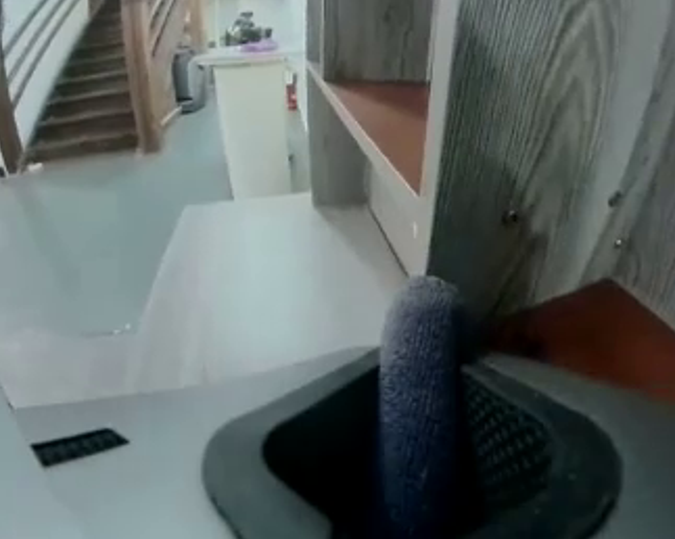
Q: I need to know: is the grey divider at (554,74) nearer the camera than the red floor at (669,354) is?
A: yes
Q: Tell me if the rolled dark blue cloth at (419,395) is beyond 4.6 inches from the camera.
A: no
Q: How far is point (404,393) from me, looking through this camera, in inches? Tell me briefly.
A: About 3.5 inches.
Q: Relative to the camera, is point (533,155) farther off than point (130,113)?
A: no
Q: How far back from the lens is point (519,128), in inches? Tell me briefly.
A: 3.0 inches from the camera.
